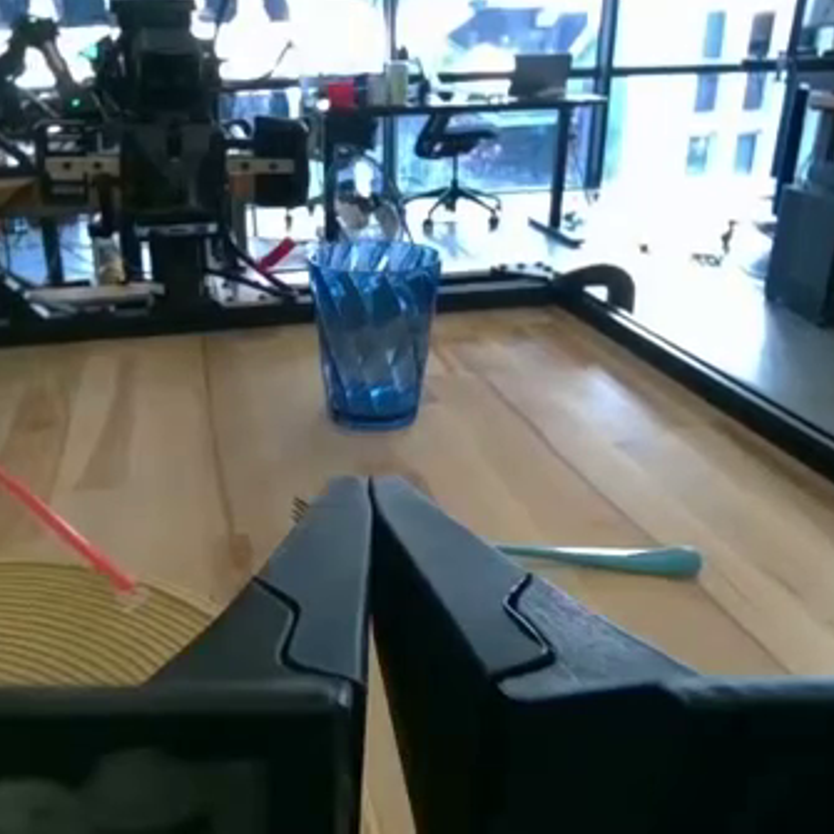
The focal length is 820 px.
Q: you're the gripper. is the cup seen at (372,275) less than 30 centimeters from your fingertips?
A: nope
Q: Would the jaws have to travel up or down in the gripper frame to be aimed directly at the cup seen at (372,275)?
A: down
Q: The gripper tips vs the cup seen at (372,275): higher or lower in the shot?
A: lower
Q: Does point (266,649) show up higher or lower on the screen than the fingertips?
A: lower
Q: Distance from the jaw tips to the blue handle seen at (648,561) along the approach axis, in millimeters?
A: 246 millimeters
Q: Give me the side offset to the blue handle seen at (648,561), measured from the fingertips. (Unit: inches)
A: 6.2 inches to the right
